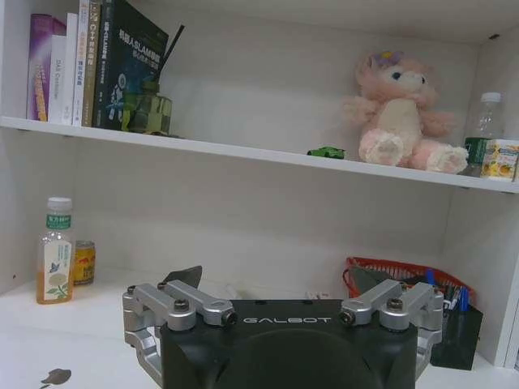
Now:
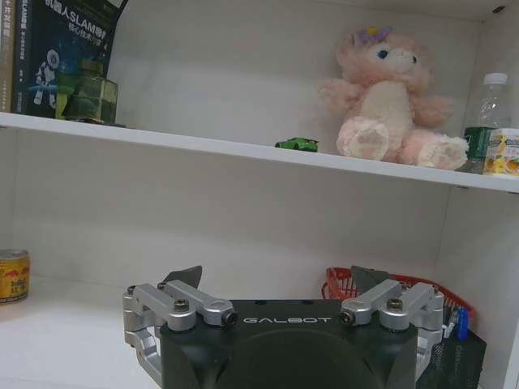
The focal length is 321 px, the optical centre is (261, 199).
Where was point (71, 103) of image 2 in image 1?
[134, 117]
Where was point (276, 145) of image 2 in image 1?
[308, 153]
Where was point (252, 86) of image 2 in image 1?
[282, 100]
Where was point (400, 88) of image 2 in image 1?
[411, 105]
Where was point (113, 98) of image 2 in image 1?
[169, 112]
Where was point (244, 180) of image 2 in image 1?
[275, 181]
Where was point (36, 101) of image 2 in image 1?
[110, 117]
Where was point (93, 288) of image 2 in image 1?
[144, 275]
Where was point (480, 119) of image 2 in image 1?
[478, 131]
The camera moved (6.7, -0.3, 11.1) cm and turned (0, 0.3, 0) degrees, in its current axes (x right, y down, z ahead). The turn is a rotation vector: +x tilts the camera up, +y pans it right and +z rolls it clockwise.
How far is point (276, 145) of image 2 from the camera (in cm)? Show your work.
Same point in image 1: (308, 153)
Lens distortion: small
Without the rotation = (308, 153) rotated by (0, -0.3, 0) degrees = (306, 153)
Shift in x = 306 − 276 = 30 px
Pixels from centre = 306 − 261 = 45 px
Depth = (focal length × move right − pixels from centre × move ahead) / shift = (321 × 6.7 − 45 × 11.1) / 30 = (2150.7 − 499.5) / 30 = 1651.2 / 30 = 55.0 cm
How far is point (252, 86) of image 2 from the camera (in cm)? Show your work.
Same point in image 1: (282, 100)
Lens distortion: small
Without the rotation = (282, 100) rotated by (0, -0.3, 0) degrees = (280, 100)
Shift in x = 280 − 252 = 28 px
Pixels from centre = 280 − 261 = 19 px
Depth = (focal length × move right − pixels from centre × move ahead) / shift = (321 × 6.7 − 19 × 11.1) / 28 = (2150.7 − 210.9) / 28 = 1939.8 / 28 = 69.3 cm
